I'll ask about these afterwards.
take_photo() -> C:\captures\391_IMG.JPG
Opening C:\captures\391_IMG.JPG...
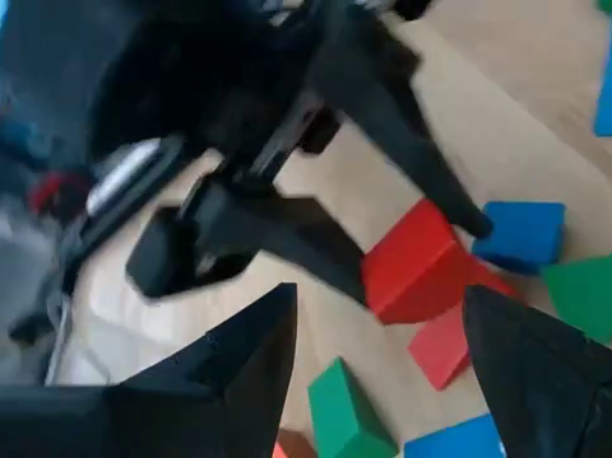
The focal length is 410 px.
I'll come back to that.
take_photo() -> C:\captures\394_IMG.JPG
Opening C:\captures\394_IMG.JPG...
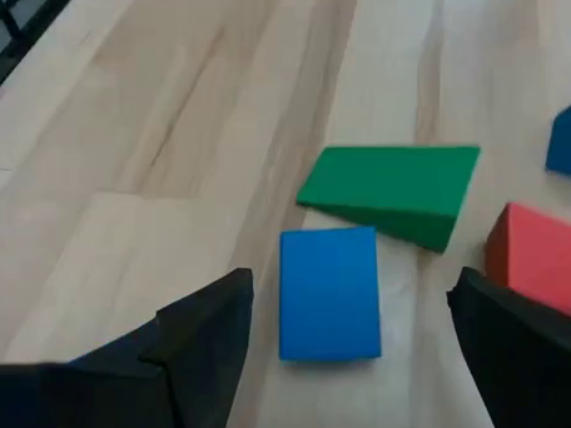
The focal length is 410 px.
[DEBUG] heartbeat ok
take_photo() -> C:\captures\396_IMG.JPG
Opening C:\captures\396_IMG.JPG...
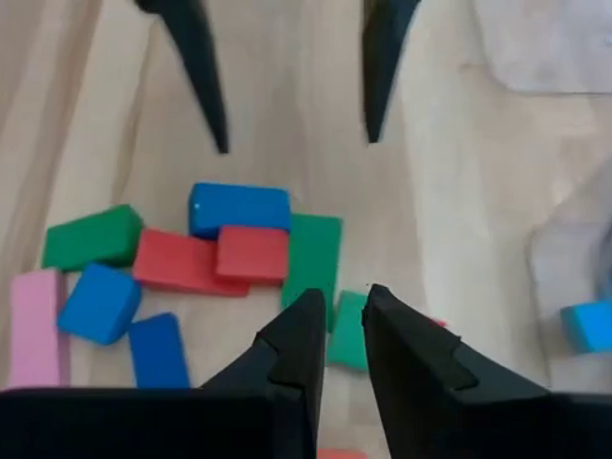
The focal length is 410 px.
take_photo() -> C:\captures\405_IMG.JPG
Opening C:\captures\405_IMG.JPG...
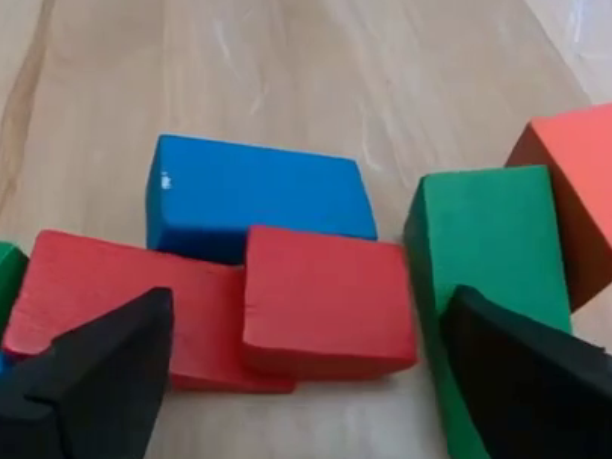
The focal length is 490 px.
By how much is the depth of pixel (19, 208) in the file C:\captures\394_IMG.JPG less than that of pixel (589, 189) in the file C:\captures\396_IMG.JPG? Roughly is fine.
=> 9 cm.
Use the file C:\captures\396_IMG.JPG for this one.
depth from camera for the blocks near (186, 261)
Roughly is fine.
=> Approximately 23 cm.
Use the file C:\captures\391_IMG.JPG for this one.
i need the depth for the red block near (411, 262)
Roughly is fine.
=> Approximately 13 cm.
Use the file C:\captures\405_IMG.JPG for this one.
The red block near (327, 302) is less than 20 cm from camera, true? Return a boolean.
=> True
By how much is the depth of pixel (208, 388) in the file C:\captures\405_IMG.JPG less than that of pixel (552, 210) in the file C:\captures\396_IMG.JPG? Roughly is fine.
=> 16 cm.
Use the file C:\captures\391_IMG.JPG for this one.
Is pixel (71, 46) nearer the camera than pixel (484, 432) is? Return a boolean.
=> True
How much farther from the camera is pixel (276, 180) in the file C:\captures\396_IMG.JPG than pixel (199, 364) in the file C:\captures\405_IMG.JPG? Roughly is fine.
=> 17 cm.
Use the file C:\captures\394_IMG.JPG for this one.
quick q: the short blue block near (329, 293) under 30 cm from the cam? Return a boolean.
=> True
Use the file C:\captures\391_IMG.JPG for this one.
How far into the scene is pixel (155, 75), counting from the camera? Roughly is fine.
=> Approximately 13 cm.
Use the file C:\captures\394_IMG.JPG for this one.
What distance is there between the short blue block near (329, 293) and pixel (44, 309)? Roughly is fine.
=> Approximately 11 cm.
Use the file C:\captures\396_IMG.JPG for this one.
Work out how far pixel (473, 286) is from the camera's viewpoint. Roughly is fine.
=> Approximately 25 cm.
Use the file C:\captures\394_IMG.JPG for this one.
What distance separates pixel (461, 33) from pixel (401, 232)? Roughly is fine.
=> Approximately 12 cm.
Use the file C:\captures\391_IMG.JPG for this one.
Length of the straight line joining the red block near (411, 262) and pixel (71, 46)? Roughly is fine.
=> Approximately 11 cm.
